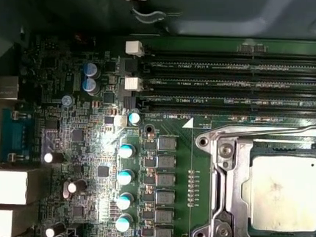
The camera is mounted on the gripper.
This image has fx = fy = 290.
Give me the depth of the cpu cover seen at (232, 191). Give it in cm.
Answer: I'd say 16.1 centimeters.
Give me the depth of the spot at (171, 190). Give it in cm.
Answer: I'd say 16.9 centimeters.
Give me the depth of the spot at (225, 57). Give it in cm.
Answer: I'd say 17.2 centimeters.
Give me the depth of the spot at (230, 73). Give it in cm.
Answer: I'd say 17.2 centimeters.
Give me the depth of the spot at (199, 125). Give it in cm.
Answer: I'd say 17.2 centimeters.
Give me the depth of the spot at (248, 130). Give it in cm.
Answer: I'd say 16.8 centimeters.
